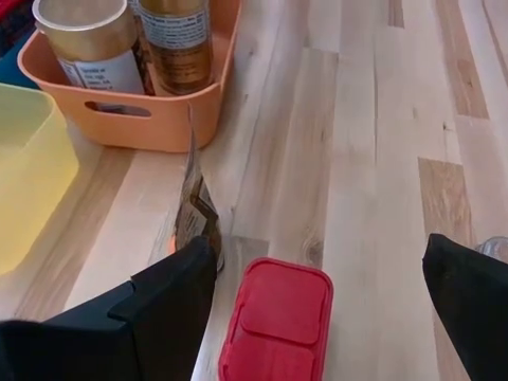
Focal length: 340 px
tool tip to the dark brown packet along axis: 102 mm
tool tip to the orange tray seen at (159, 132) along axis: 182 mm
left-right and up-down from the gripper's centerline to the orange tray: 116 mm to the left, 7 mm up
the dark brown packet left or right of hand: Left
